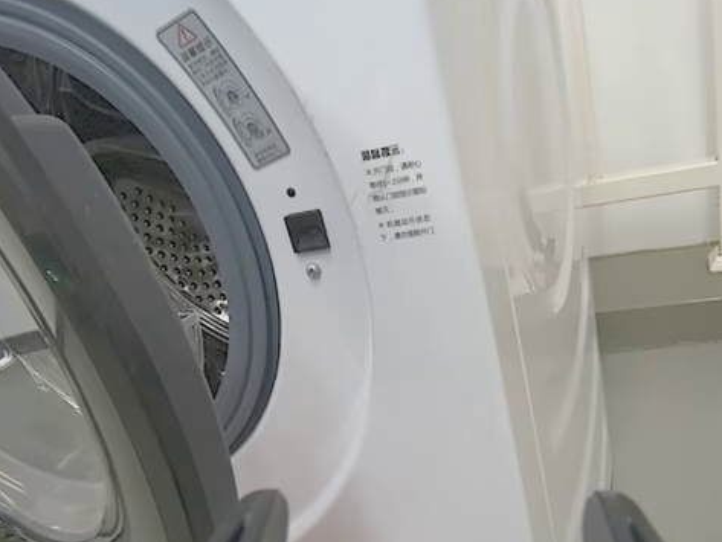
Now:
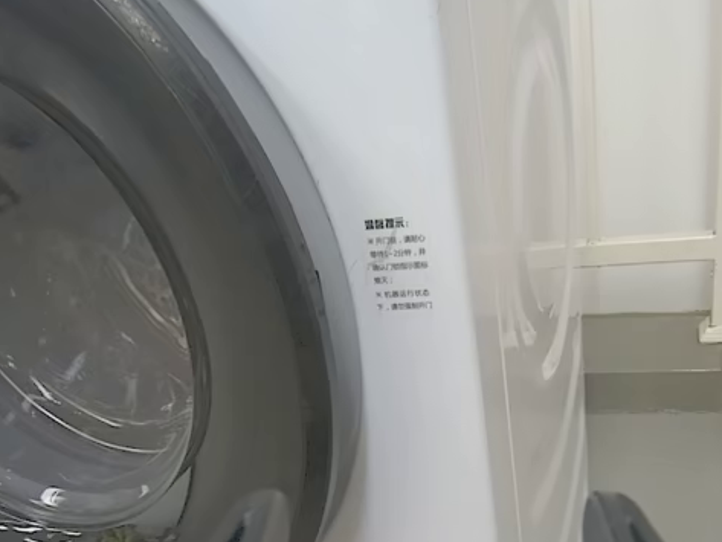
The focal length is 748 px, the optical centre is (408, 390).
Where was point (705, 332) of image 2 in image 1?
[716, 260]
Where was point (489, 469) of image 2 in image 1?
[503, 393]
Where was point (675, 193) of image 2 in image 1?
[674, 122]
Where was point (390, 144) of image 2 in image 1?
[377, 74]
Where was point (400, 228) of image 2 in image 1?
[396, 155]
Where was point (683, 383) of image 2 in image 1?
[696, 314]
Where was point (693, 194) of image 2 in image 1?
[693, 121]
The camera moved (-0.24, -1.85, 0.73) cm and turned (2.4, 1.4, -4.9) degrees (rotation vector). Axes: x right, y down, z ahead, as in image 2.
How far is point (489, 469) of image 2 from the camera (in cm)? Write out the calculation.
Match in image 1: (503, 393)
Lens distortion: small
Without the rotation = (503, 393) rotated by (-2.4, -1.4, 4.9) degrees = (483, 432)
Disparity in y = 432 - 469 = -37 px
Pixels from centre = 432 - 390 = 42 px
Depth = (focal length * move down - pixels from centre * move ahead) / disparity = (748 * (-1.85) - 42 * 0.73) / (-37) = (-1383.8 - 30.66) / (-37) = -1414.46 / (-37) = 38.2 cm
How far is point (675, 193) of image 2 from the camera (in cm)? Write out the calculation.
Match in image 1: (674, 122)
Lens distortion: small
Without the rotation = (674, 122) rotated by (-2.4, -1.4, 4.9) degrees = (670, 181)
Disparity in y = 181 - 193 = -12 px
Pixels from centre = 181 - 390 = -209 px
Depth = (focal length * move down - pixels from centre * move ahead) / disparity = (748 * (-1.85) - (-209) * 0.73) / (-12) = (-1383.8 - (-152.57)) / (-12) = -1231.23 / (-12) = 102.6 cm
